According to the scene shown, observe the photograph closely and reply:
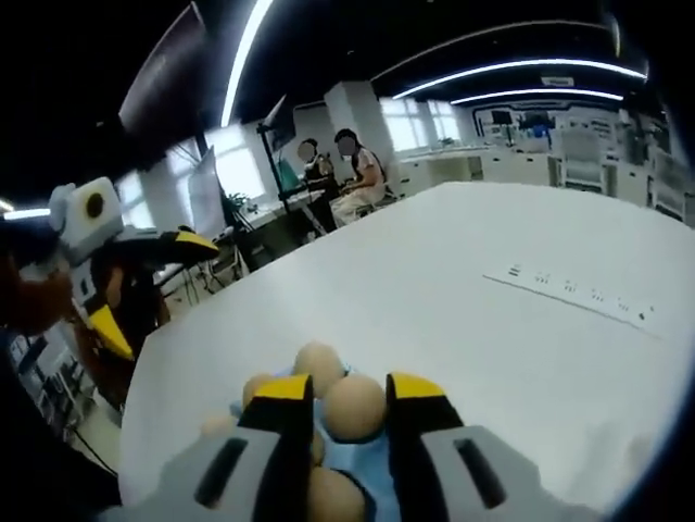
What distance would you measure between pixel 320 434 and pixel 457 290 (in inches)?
8.50

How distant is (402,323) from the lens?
9.33 inches

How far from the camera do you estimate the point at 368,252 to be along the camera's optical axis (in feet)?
1.420

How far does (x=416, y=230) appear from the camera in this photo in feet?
1.535

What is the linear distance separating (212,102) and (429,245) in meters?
4.038

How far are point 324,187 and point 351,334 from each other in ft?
7.285

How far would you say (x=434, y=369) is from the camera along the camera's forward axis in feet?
0.565

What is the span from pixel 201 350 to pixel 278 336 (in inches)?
5.78

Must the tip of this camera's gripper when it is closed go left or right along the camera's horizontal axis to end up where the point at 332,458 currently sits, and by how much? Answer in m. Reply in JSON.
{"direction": "left", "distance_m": 0.021}

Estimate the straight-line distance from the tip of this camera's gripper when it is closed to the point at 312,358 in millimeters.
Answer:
53

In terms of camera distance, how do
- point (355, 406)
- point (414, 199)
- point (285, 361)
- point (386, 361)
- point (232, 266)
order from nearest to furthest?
1. point (355, 406)
2. point (386, 361)
3. point (285, 361)
4. point (414, 199)
5. point (232, 266)

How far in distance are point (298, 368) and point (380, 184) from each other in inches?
81.71

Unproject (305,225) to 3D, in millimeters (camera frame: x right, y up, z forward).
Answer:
(-420, 416, 2122)

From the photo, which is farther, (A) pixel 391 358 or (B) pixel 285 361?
(B) pixel 285 361

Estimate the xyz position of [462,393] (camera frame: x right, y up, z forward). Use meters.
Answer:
(0.086, -0.095, 0.142)

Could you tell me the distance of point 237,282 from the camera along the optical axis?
1.672 ft

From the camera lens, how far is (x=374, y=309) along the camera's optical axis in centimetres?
27.4

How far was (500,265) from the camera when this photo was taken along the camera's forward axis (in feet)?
0.868

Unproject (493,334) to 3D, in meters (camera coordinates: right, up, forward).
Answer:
(0.135, -0.061, 0.178)

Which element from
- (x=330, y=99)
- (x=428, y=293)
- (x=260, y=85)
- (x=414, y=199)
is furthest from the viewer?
(x=330, y=99)

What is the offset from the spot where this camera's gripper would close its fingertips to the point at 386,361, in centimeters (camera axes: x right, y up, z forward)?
(2.2, -3.0, 6.9)

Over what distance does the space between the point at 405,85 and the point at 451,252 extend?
553.0cm

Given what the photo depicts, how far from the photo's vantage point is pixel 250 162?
3.671 metres

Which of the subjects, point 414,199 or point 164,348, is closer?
point 164,348

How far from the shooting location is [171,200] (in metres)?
3.012

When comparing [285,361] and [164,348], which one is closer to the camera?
[285,361]

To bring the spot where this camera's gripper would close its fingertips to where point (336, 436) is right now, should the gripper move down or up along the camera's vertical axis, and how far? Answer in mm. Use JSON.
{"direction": "down", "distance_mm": 43}
